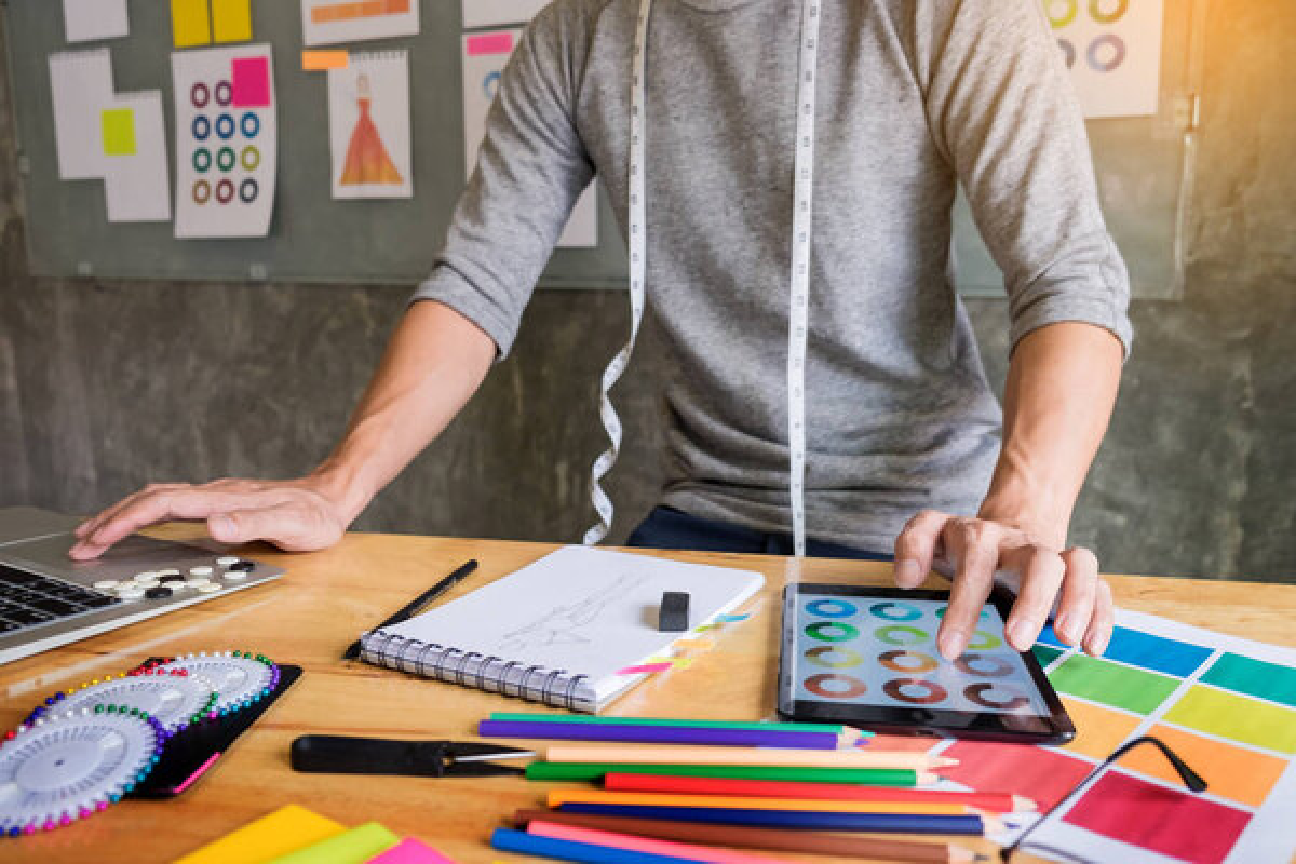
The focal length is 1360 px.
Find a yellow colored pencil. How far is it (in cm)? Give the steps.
Position in the image: (752, 802)
Endpoints: (549, 798), (977, 811)
Size in the image = √((977 − 549)² + (811 − 798)²) = 428 px
Real size ≈ 16.8 cm
Depth = focal length × real size ÷ size in the image = 1360 × 16.8 ÷ 428 = 53.4 cm
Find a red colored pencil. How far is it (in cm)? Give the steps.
Position in the image: (802, 791)
Endpoints: (603, 778), (1031, 804)
Size in the image = √((1031 − 603)² + (804 − 778)²) = 429 px
Real size ≈ 17.1 cm
Depth = focal length × real size ÷ size in the image = 1360 × 17.1 ÷ 429 = 54.2 cm
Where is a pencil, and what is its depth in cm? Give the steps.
Position in the image: (804, 819)
Endpoints: (562, 806), (999, 828)
Size in the image = √((999 − 562)² + (828 − 806)²) = 438 px
Real size ≈ 16.6 cm
Depth = focal length × real size ÷ size in the image = 1360 × 16.6 ÷ 438 = 51.5 cm
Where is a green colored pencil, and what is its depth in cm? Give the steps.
Position in the image: (731, 772)
Endpoints: (528, 767), (934, 776)
Size in the image = √((934 − 528)² + (776 − 767)²) = 406 px
Real size ≈ 16.3 cm
Depth = focal length × real size ÷ size in the image = 1360 × 16.3 ÷ 406 = 54.6 cm
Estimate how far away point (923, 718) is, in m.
0.599
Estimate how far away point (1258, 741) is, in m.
0.588
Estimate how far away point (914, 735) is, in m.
0.592
